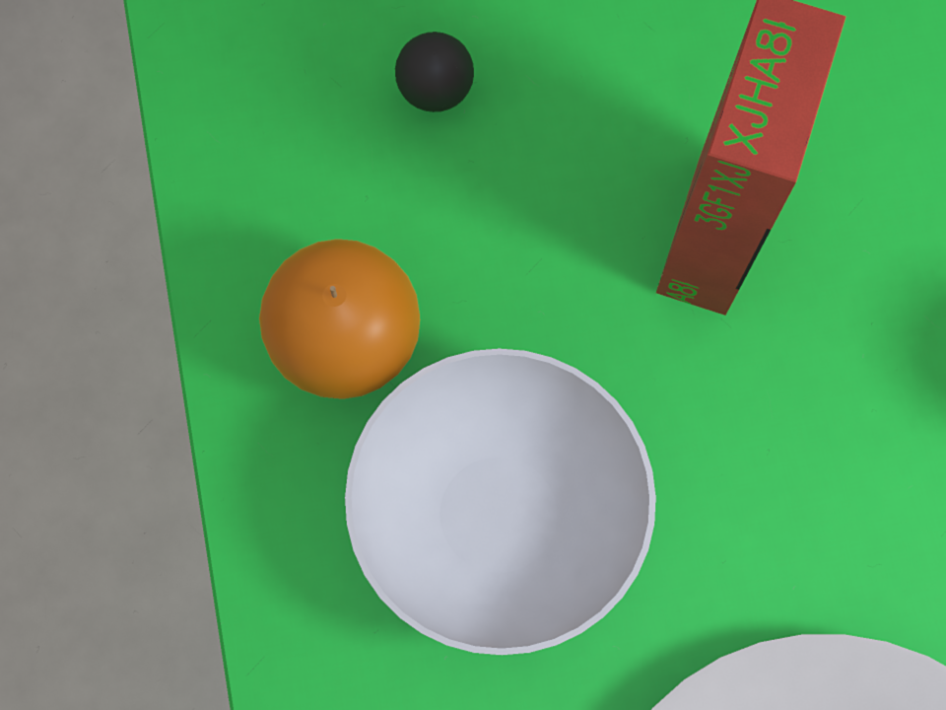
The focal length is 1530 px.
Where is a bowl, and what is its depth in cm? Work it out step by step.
Location: (500, 501)
Opposite edges: (391, 392), (609, 610)
Apparent span = sqrt((609 - 391)^2 + (610 - 392)^2) = 308 px
True span: about 14.8 cm
Distance from the camera = focal length * true span / apparent span = 1530 * 14.8 / 308 = 73.5 cm
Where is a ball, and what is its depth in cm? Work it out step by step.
Location: (434, 71)
Opposite edges: (434, 32), (434, 111)
Apparent span = 111 - 32 = 79 px
True span: about 4.2 cm
Distance from the camera = focal length * true span / apparent span = 1530 * 4.2 / 79 = 81.3 cm
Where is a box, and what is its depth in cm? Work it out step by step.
Location: (751, 151)
Opposite edges: (705, 139), (798, 170)
Apparent span = sqrt((798 - 705)^2 + (170 - 139)^2) = 98 px
True span: about 4.3 cm
Distance from the camera = focal length * true span / apparent span = 1530 * 4.3 / 98 = 67.1 cm
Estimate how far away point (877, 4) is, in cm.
86.5
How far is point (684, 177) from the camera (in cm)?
83.3
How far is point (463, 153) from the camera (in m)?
0.836
